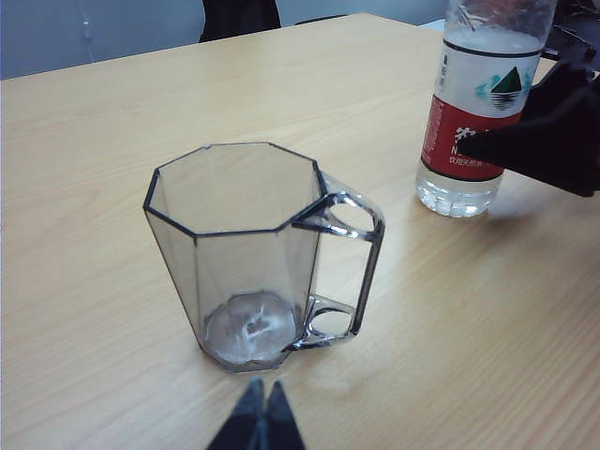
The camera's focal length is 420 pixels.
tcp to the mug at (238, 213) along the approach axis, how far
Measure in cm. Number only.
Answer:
14.7
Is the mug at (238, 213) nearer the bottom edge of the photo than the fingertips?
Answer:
no
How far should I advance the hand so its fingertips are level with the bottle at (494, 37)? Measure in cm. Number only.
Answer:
21.0
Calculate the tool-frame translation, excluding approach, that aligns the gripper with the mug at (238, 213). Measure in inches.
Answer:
1.2 left, 1.2 down
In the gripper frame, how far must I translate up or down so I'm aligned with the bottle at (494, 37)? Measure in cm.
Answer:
5.4 up
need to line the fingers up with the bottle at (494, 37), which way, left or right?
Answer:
right
